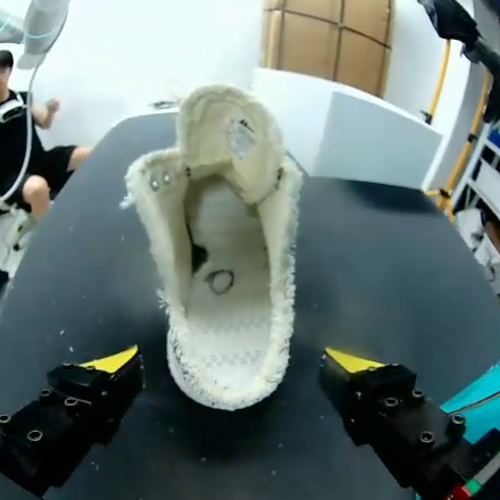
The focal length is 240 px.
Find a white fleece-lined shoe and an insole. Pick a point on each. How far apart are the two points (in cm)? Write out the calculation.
White fleece-lined shoe: pixel (236, 360), depth: about 14.3 cm
Insole: pixel (228, 303), depth: about 17.1 cm
Difference in the image plane: about 3.3 cm
Depth difference = 17.1 - 14.3 = 2.8 cm
Straight-line distance = sqrt(difference in the image plane^2 + depth difference^2) = sqrt(3.3^2 + 2.8^2) = 4.3 cm
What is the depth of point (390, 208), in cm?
30.4
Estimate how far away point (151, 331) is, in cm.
16.5
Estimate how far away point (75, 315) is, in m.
0.165
